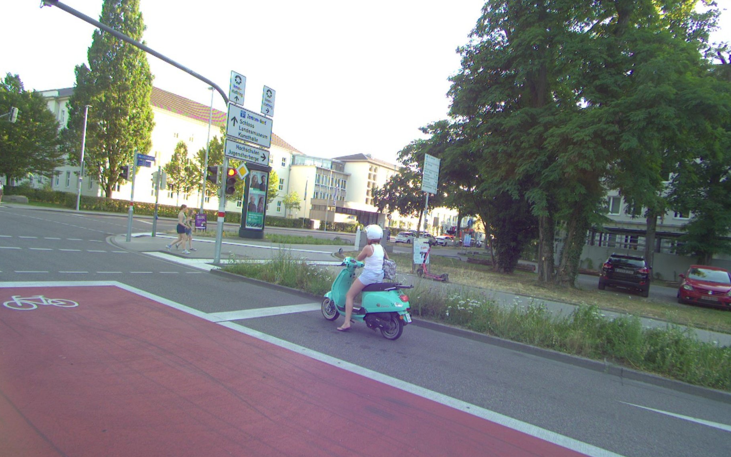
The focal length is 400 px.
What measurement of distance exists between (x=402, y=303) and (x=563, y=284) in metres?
11.9

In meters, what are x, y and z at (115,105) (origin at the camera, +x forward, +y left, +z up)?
(37.17, 23.43, 11.10)

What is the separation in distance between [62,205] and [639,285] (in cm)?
4344

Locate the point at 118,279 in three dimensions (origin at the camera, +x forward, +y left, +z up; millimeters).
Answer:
(8230, 5171, -1017)

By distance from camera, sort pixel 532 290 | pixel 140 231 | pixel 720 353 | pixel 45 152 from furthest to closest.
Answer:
pixel 45 152 > pixel 140 231 > pixel 532 290 > pixel 720 353

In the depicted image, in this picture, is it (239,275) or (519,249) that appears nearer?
(239,275)

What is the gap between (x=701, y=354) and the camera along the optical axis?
19.9 ft

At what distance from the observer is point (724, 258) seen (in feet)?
90.4

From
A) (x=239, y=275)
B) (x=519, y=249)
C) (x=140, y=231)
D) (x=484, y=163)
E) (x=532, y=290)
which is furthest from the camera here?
(x=140, y=231)

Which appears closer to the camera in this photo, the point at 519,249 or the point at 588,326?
the point at 588,326

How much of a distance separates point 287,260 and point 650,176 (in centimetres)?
1151

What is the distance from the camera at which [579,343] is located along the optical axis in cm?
647

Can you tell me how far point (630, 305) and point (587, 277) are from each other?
1334cm

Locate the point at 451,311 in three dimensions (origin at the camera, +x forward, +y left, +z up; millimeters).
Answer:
(7881, -1707, -1595)

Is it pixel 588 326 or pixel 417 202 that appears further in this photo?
pixel 417 202

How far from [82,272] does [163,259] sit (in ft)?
13.0

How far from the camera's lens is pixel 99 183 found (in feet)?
130

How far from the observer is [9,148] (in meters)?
34.9

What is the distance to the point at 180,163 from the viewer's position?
4639 centimetres

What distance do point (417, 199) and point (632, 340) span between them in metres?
29.5

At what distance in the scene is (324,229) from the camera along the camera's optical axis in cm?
5921

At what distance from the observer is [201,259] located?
13193 mm

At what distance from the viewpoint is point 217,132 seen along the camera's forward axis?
203 feet
